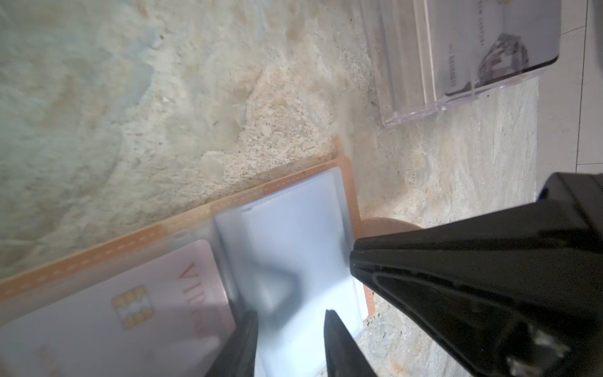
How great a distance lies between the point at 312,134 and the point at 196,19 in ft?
0.219

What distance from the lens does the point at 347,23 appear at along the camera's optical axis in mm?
125

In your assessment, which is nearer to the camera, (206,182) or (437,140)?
(206,182)

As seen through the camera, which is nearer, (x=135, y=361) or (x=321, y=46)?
(x=135, y=361)

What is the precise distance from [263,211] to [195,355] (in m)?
0.061

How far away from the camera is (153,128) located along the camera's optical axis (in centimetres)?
7.7

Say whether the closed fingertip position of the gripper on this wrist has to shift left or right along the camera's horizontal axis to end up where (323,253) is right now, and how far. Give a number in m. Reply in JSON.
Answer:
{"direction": "right", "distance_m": 0.019}

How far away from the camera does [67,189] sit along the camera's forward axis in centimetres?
6.5

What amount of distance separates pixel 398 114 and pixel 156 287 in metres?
0.178

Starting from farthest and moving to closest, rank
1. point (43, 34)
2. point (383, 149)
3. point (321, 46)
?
point (383, 149) > point (321, 46) > point (43, 34)

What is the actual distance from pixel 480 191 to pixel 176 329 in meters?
0.349

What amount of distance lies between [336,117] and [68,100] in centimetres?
11.4

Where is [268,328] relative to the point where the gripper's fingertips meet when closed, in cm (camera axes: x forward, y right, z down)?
(0.8, -1.1, 0.8)

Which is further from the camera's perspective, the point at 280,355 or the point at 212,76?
the point at 280,355

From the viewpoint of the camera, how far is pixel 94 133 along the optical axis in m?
0.068

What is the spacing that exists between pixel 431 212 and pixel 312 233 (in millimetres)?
149

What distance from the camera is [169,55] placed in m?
0.078

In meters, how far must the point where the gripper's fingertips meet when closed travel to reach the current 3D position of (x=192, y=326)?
0.041

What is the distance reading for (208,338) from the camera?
89 mm

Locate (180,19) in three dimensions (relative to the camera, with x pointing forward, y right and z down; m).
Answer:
(0.079, -0.042, -0.063)

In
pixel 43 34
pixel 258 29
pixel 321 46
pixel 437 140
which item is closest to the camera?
pixel 43 34

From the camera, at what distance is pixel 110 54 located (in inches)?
2.72

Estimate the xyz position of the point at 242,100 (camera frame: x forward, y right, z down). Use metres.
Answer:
(0.093, -0.022, -0.041)

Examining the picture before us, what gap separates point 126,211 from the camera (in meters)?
0.073

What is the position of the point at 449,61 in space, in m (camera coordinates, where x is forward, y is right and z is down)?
(0.145, 0.109, -0.089)

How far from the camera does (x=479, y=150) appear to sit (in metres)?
0.258

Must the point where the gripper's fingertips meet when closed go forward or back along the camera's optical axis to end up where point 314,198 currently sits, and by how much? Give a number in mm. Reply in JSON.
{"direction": "forward", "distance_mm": 19}
